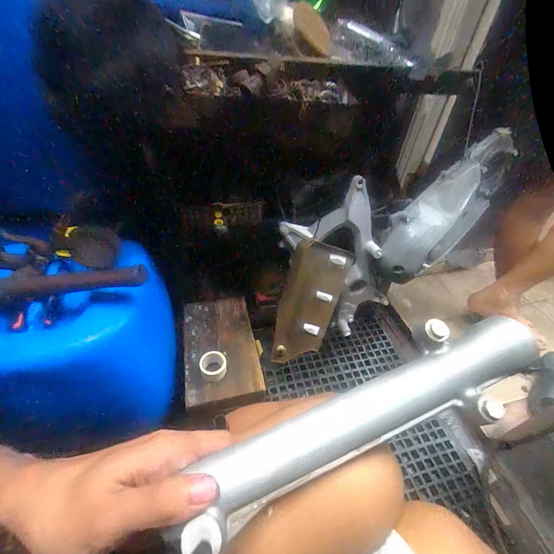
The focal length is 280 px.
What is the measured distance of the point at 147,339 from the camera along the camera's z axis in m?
0.571

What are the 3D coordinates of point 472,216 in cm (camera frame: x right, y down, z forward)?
(48.5, -15.0, 70.2)

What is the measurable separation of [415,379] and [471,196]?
642 millimetres

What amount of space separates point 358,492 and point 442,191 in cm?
65.5

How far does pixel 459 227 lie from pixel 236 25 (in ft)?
2.110

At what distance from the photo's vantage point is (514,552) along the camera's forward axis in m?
0.613

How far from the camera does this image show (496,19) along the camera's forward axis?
665 millimetres

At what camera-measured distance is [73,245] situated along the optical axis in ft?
1.568

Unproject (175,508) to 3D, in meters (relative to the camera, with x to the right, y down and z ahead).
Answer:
(-0.057, 0.131, 0.161)

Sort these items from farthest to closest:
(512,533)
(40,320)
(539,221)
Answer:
(539,221) > (512,533) > (40,320)

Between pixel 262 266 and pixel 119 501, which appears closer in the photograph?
pixel 119 501

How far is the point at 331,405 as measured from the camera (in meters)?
0.205

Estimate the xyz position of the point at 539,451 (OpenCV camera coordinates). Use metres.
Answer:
(0.554, 0.368, 0.597)

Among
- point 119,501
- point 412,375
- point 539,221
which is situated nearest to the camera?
point 119,501

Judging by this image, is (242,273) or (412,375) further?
(242,273)

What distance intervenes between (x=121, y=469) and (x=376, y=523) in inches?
7.10

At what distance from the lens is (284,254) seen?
27.05 inches

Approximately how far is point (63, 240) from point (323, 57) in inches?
20.79

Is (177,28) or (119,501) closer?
(119,501)

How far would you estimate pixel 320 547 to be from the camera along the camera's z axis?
0.645 feet

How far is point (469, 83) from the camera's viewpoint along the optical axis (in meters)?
0.546

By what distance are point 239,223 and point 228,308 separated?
0.728 feet

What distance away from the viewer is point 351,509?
0.200 meters
